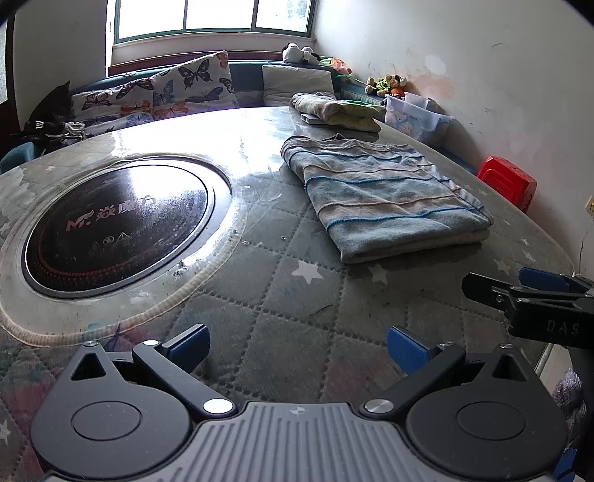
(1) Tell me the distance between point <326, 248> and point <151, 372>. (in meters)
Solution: Approximately 0.183 m
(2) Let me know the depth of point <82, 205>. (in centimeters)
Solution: Approximately 25.2 cm
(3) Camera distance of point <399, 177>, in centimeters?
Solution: Approximately 30.1 cm
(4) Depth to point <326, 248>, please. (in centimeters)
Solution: Approximately 23.7 cm
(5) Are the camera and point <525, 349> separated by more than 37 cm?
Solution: No
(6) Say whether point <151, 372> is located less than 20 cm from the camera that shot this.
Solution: Yes
